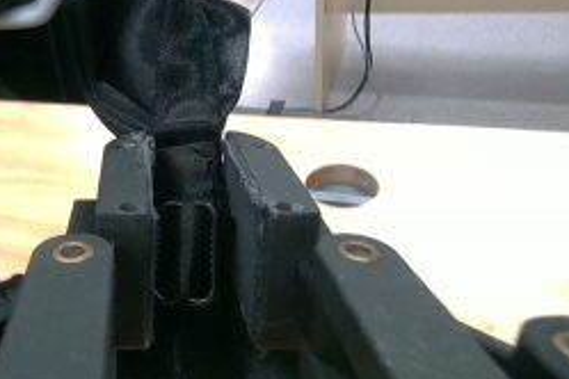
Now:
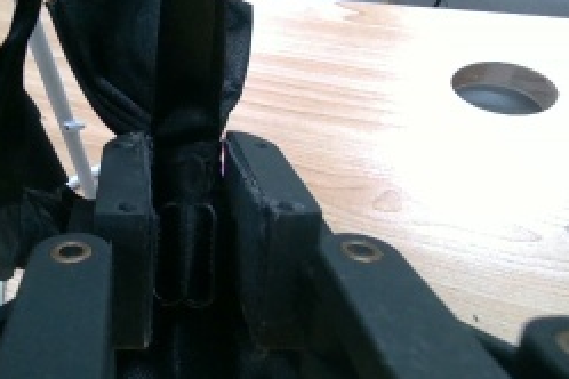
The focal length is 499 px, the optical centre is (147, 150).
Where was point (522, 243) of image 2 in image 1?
hidden
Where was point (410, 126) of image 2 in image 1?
hidden
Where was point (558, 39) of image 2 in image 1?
[387, 141]
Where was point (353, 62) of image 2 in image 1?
hidden
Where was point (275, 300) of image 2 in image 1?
on the gripper
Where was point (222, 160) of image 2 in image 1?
on the gripper
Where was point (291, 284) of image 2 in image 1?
on the gripper
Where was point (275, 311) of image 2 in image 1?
on the gripper
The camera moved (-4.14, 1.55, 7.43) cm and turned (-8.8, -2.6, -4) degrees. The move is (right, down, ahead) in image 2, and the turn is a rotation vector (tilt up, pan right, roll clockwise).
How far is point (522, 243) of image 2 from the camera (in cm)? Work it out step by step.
In image 1: hidden, so can't triangulate
Depth by eye ≈ 20.3 cm
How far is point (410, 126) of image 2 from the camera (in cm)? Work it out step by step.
In image 1: hidden, so can't triangulate
Depth by eye ≈ 26.2 cm
